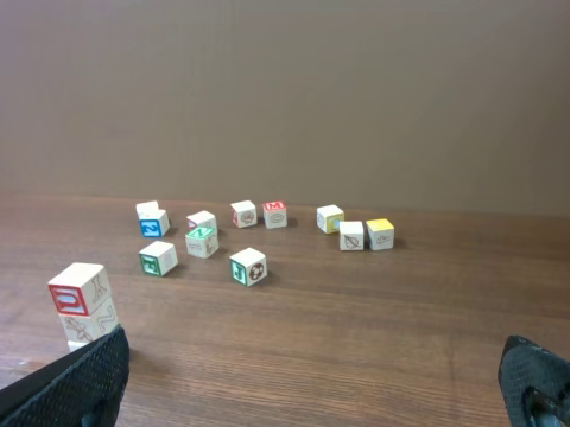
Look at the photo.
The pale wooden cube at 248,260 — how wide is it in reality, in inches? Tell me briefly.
I'd say 1.6 inches.
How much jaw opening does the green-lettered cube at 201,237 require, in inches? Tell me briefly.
Looks like 1.5 inches.
